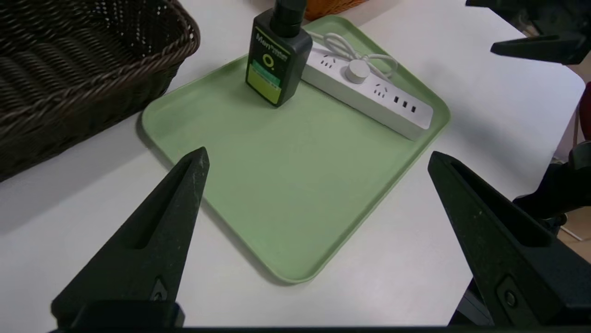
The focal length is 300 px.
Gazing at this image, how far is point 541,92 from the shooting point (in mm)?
570

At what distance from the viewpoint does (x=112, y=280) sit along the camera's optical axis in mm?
66

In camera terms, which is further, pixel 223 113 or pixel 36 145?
pixel 223 113

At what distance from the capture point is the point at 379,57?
44.0 cm

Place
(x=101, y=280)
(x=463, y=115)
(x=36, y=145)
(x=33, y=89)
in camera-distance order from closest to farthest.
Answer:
1. (x=101, y=280)
2. (x=36, y=145)
3. (x=33, y=89)
4. (x=463, y=115)

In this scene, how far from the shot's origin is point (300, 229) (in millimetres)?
329

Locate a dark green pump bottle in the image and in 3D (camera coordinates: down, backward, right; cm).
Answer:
[277,58], at (-12.2, -32.9, -1.9)

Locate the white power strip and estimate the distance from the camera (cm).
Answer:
(369,92), 40.8 cm

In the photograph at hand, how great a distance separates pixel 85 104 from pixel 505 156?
550 mm

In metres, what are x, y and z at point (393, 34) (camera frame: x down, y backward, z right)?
(-0.243, -0.540, 0.179)

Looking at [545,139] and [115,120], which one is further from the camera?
[545,139]

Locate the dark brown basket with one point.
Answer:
(69, 78)

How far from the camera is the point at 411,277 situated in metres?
0.34

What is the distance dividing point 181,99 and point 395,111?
0.919 ft

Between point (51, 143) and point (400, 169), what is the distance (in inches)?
15.44

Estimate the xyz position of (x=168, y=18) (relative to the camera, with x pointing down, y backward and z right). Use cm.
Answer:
(-15.5, -30.6, -13.1)

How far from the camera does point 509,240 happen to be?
0.08m

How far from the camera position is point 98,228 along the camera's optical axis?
28.3 cm

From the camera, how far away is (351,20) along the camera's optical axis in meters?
0.53

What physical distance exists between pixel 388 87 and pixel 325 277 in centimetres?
27.2
